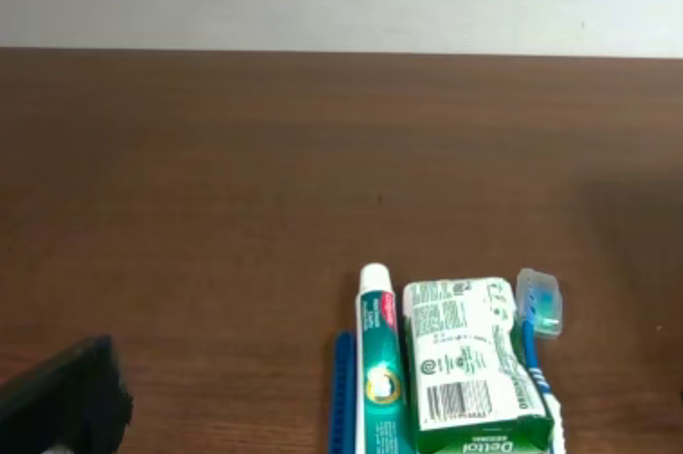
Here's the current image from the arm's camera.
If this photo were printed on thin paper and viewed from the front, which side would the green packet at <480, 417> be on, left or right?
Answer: Right.
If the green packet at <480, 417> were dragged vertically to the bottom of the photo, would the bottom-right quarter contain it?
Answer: Yes.
